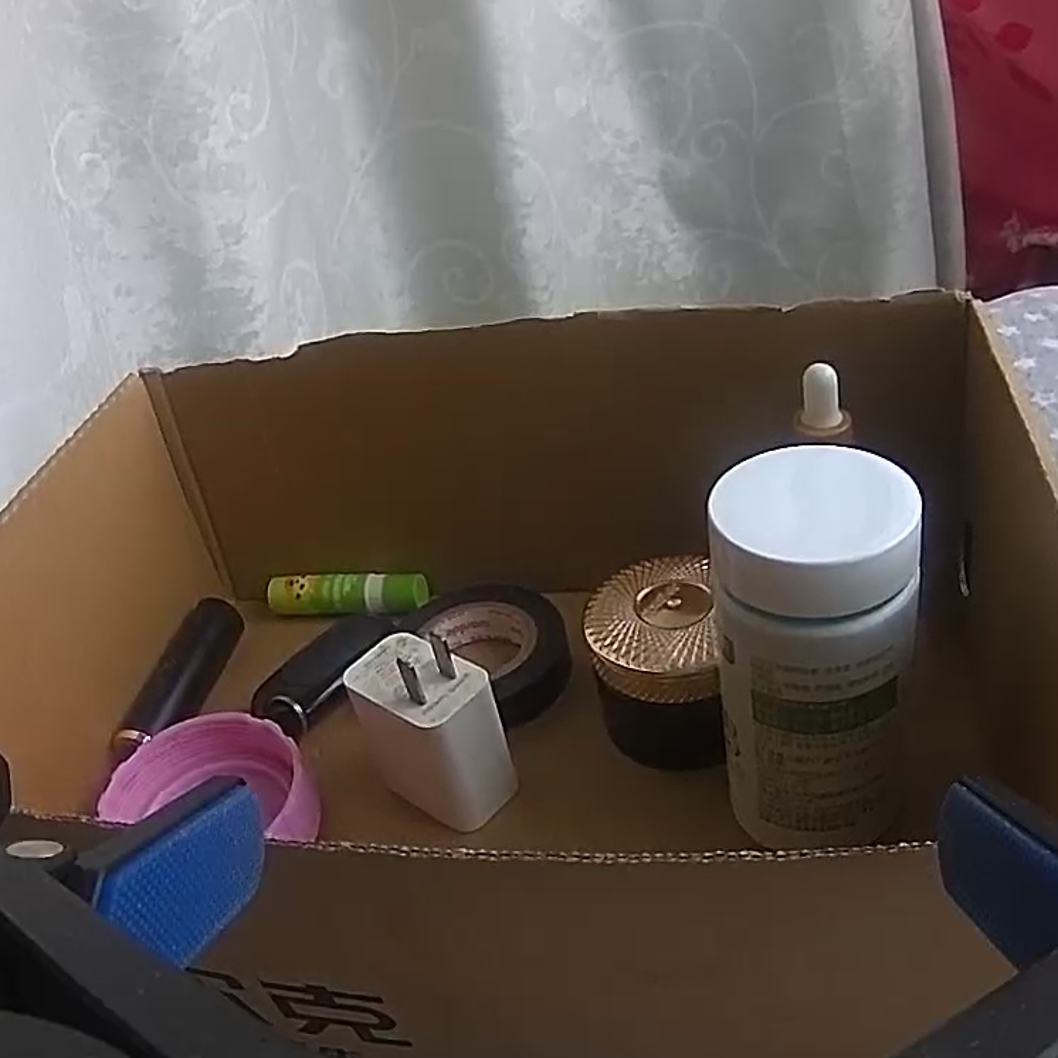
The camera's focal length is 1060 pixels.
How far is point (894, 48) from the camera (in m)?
0.999
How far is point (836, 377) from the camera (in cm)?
33.4
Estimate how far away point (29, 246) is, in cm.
50.3
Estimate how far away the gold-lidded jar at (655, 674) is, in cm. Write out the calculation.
Real span ~ 6.4 cm
Edges: (641, 561), (668, 769)
Span in pixels = sqrt((668 - 641)**2 + (769 - 561)**2) = 210 px
Distance = focal length * real span / span in pixels = 1060 * 6.4 / 210 = 32.3 cm
